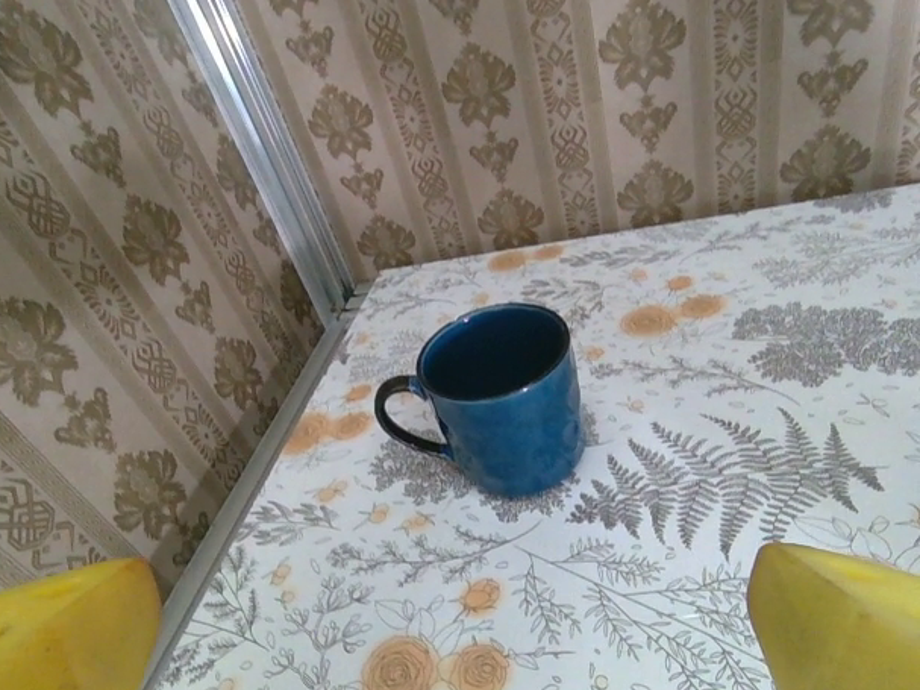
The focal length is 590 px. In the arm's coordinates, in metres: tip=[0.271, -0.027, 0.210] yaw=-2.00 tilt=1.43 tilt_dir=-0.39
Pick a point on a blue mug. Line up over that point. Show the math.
Blue mug: pixel (499, 398)
Where the gripper would land: below the image
Error right in the image ≈ 0.000 m
Error up in the image ≈ 0.179 m
Image right, in the arm's axes = (cos(yaw), sin(yaw)) = (cos(-2.00), sin(-2.00)) = (-0.416, -0.909)
Image up, in the arm's axes = (-sin(yaw), cos(yaw)) = (0.909, -0.416)
Move = error right * image right + error up * image up = 0.000 * (-0.416, -0.909) + 0.179 * (0.909, -0.416) = (0.163, -0.074) m
Target = tip + move = (0.271, -0.027) + (0.163, -0.074) = (0.434, -0.101) m
Length of the move = sqrt(0.163^2 + (-0.074)^2) = 0.179 m
Lined up already (within 0.02 m)? 0.179 >= 0.02, so no
